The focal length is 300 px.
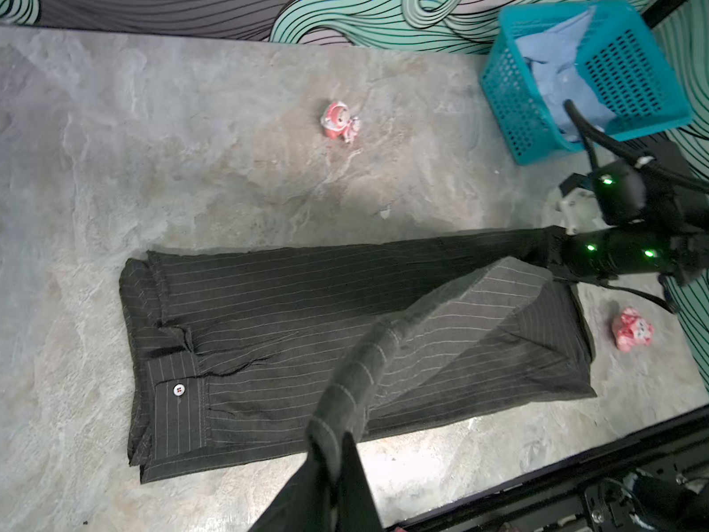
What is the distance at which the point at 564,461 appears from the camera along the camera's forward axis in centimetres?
47.8

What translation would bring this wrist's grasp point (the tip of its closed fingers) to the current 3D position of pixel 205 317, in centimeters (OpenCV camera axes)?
(-18.2, 0.9, 27.0)

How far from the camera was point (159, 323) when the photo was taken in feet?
1.12

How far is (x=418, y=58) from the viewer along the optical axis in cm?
59.9

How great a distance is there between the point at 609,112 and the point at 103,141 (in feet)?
3.09

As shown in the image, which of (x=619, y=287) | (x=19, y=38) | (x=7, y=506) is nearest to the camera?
(x=7, y=506)

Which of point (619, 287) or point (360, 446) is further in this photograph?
point (619, 287)

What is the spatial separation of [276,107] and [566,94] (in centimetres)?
59.6

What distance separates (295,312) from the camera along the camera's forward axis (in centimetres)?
39.5

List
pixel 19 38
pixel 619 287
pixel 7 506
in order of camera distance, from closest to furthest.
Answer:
1. pixel 7 506
2. pixel 19 38
3. pixel 619 287

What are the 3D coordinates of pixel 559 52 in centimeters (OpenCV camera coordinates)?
(39.6, -38.9, 62.9)

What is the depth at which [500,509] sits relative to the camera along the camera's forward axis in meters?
0.43

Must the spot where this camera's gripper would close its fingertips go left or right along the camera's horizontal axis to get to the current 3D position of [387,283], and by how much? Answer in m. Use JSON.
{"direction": "right", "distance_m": 0.055}

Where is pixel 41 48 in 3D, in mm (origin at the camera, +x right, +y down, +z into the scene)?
(-441, -287, 387)

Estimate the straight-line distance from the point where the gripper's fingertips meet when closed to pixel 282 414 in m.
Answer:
0.31

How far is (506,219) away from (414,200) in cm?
17.9

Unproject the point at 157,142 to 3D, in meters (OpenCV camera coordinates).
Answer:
(-0.282, -0.165, 0.406)

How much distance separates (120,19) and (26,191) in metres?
0.28

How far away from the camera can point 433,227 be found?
1.680 feet

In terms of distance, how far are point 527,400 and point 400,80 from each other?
54.7cm

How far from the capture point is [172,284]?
352 mm

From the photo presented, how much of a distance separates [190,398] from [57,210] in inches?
11.02

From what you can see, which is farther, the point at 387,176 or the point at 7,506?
the point at 387,176

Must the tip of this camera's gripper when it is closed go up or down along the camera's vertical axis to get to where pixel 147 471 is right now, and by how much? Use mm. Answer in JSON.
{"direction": "down", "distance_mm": 152}

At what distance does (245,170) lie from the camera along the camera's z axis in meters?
0.44

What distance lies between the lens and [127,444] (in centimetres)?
31.3

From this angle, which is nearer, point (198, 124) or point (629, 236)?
point (629, 236)
